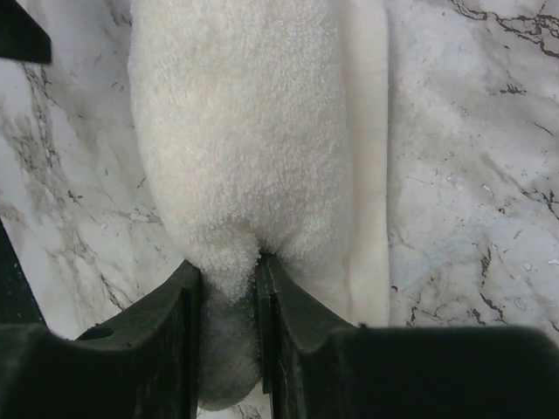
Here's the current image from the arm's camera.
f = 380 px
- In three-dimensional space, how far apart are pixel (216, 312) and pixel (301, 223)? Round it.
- 4 cm.
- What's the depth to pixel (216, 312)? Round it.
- 12 cm.
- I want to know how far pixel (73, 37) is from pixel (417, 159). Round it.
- 22 cm.
